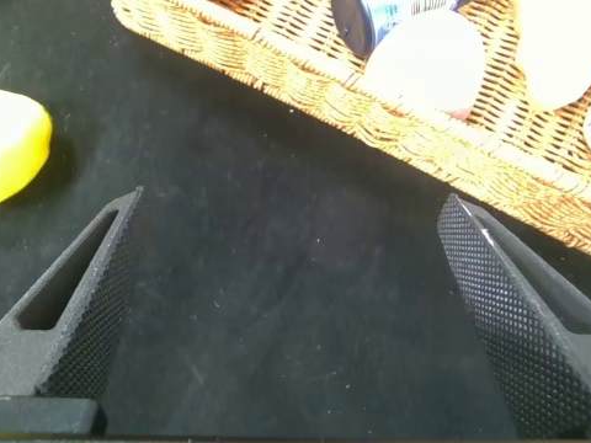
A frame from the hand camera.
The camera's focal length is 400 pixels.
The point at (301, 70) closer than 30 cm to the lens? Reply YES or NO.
YES.
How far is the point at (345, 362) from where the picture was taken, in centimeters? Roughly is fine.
Approximately 25 cm.
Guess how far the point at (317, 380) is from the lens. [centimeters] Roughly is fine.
Approximately 25 cm.
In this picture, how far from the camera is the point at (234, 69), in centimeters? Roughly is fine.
Approximately 27 cm.
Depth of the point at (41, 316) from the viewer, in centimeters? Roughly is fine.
Approximately 8 cm.
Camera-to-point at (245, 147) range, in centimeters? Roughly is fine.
Approximately 27 cm.
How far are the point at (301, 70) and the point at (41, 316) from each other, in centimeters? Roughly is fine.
Approximately 18 cm.
